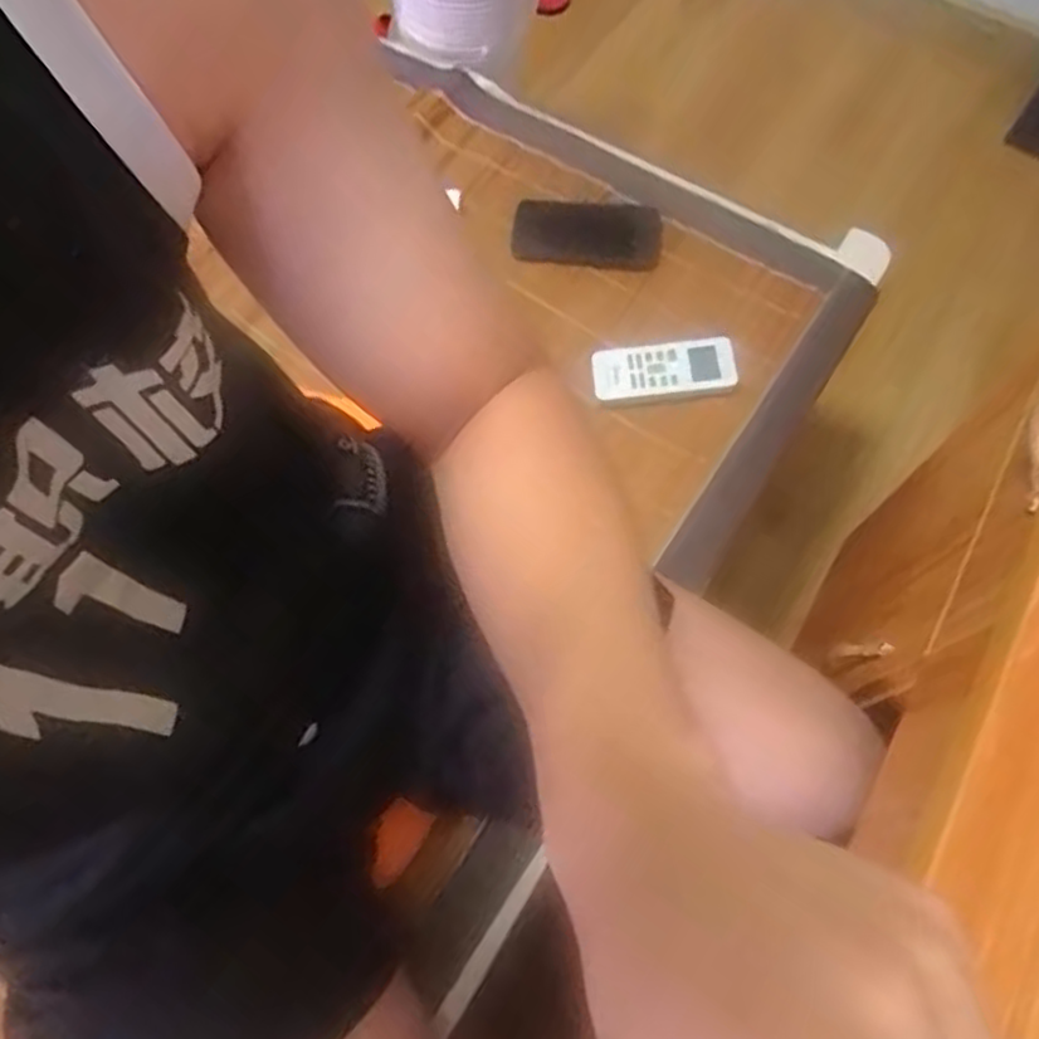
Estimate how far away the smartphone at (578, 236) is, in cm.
84.7
